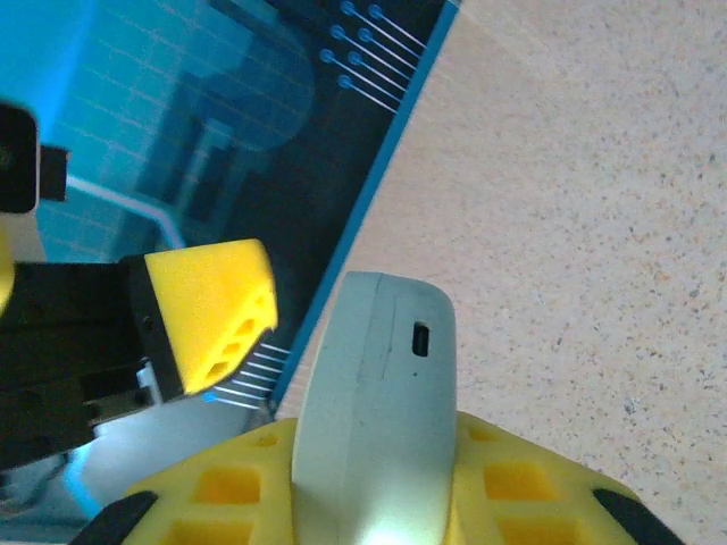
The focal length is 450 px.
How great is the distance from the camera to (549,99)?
399 millimetres

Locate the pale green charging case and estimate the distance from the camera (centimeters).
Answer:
(381, 397), 7.3 centimeters

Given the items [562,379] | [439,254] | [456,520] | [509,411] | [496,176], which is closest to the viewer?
[456,520]

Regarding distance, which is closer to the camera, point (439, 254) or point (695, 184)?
point (695, 184)

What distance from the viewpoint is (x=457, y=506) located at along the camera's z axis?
6.9cm

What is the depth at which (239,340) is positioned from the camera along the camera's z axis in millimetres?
161

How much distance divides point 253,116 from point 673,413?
60.0 centimetres

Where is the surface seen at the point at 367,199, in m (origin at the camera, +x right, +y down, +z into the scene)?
(0.004, -0.120, 0.688)

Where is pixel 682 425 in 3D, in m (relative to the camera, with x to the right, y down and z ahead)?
(0.163, 0.076, 0.226)

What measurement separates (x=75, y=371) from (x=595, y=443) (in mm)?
268

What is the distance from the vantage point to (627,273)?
0.919 feet

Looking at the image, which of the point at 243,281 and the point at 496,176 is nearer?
the point at 243,281

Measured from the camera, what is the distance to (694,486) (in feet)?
0.70

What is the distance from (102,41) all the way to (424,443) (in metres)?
0.67

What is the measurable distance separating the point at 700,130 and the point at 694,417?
0.569ft

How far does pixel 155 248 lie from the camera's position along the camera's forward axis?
2.073 ft

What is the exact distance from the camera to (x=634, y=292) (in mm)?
271

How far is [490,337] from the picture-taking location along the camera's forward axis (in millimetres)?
361
